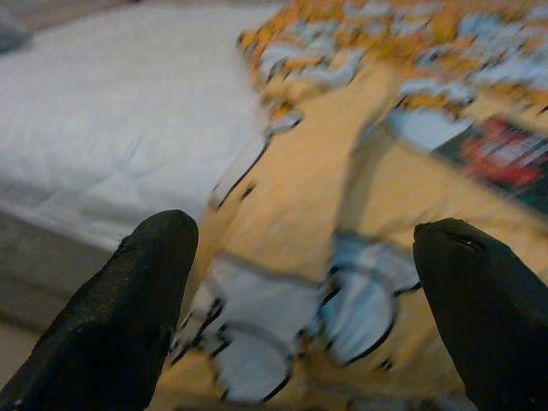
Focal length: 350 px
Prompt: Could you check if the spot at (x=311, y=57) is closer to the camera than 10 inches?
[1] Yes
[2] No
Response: [2]

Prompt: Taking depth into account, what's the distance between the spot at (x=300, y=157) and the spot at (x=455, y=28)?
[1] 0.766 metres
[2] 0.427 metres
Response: [1]

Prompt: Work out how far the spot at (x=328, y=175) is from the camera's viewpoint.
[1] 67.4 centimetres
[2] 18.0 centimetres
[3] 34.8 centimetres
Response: [3]

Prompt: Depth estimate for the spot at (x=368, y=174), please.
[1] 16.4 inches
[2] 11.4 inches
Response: [1]

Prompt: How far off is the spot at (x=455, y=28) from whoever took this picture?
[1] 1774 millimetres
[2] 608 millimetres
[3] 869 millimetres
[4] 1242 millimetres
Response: [3]

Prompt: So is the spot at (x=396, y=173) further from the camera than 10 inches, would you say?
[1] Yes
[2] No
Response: [1]

